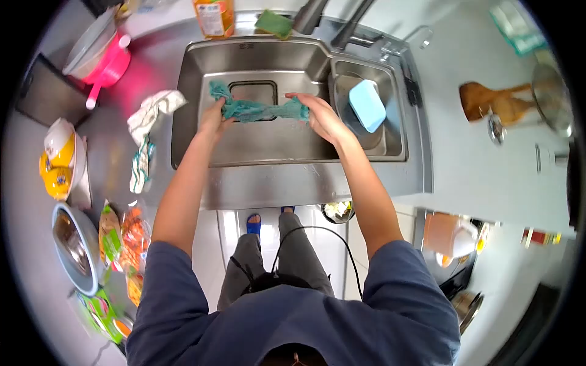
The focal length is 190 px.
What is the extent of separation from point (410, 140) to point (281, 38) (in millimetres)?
540

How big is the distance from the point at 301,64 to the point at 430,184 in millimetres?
639

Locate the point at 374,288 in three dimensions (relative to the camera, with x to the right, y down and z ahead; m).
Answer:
(0.123, 0.160, 0.235)

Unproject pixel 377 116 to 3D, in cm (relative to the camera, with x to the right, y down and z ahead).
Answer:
(29.5, -23.7, 59.0)

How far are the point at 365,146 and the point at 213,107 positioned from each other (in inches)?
18.66

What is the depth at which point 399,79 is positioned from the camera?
53.2 centimetres

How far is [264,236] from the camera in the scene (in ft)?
6.507

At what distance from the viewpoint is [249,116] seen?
397mm

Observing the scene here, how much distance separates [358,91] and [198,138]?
0.501 m

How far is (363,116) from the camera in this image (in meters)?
0.554

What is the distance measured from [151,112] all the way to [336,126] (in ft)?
1.548

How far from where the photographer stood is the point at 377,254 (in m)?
0.285

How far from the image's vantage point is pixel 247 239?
31.42 inches

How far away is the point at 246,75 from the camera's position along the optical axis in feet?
2.029

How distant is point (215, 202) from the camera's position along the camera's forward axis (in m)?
0.558

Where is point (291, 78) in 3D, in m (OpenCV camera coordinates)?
(-0.011, -0.409, 0.653)

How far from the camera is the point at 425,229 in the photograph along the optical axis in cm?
55.5
